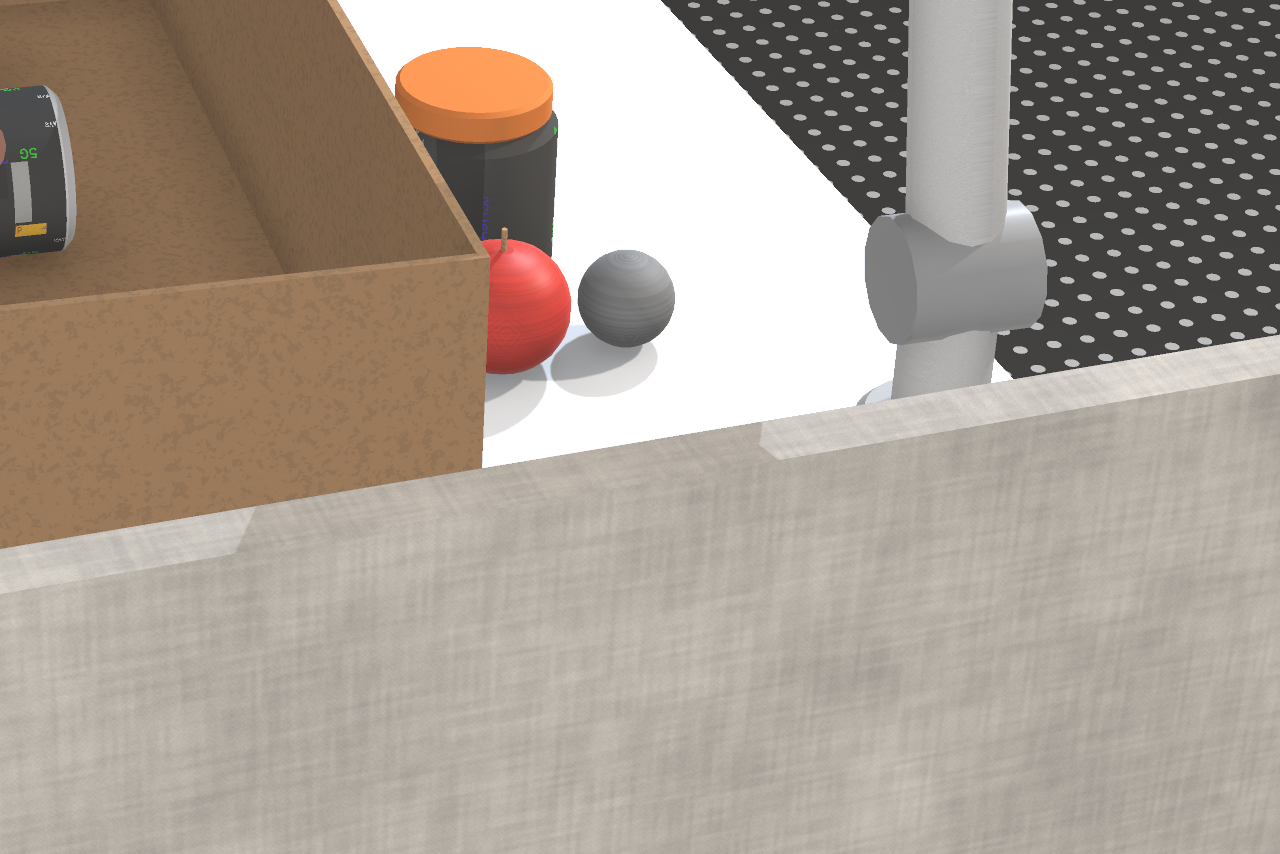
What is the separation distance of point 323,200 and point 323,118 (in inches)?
1.49

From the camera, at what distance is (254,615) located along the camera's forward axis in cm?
92.7

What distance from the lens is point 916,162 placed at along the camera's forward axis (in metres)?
1.388

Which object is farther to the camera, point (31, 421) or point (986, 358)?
point (986, 358)

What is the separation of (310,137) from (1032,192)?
2231 millimetres

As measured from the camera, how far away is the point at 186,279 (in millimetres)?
1573

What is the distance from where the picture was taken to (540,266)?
150.1 cm

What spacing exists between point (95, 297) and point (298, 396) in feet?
0.285

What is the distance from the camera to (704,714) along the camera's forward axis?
1007 mm

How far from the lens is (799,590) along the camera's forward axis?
3.269ft

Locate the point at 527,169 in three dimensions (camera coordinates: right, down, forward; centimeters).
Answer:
(-4.9, -11.3, 154.0)

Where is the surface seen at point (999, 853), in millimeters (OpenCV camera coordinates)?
(110, 131, 1083)

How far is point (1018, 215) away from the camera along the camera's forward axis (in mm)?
1404

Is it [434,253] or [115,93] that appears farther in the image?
[115,93]

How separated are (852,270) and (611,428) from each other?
0.185 metres

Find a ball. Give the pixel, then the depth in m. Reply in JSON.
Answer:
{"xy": [626, 298], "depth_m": 1.522}

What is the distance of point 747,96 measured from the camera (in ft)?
5.802

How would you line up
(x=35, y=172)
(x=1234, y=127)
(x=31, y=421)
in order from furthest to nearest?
1. (x=1234, y=127)
2. (x=35, y=172)
3. (x=31, y=421)
